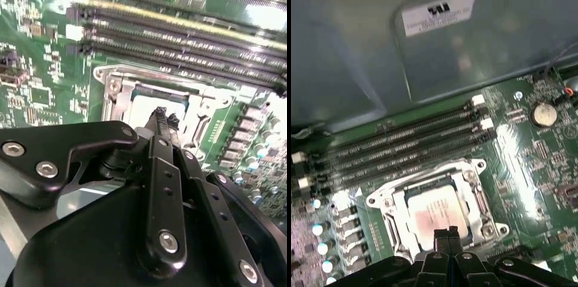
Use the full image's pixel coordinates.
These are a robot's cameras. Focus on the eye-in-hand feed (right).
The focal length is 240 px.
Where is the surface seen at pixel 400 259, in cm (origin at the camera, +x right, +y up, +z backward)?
(-1.6, -5.5, -11.1)

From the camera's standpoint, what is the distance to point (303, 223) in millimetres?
189

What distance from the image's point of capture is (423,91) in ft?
0.584

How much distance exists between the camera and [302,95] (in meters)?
0.129

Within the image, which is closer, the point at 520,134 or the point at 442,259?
the point at 442,259

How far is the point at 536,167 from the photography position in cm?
20.0

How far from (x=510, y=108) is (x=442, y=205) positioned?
101 mm

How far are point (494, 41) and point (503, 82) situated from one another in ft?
0.255

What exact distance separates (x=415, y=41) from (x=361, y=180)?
0.126 m

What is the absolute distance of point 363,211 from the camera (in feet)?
0.627

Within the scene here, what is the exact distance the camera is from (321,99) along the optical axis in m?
0.141

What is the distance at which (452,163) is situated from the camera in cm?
19.6

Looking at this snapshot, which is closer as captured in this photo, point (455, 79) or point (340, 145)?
point (455, 79)

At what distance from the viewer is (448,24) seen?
10.6 cm

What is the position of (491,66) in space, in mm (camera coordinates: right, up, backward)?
(42, 56, -174)

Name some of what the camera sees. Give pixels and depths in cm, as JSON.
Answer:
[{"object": "green circuit board", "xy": [542, 174], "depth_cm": 20.0}]

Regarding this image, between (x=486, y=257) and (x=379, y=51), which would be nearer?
(x=379, y=51)

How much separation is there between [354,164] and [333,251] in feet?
0.233
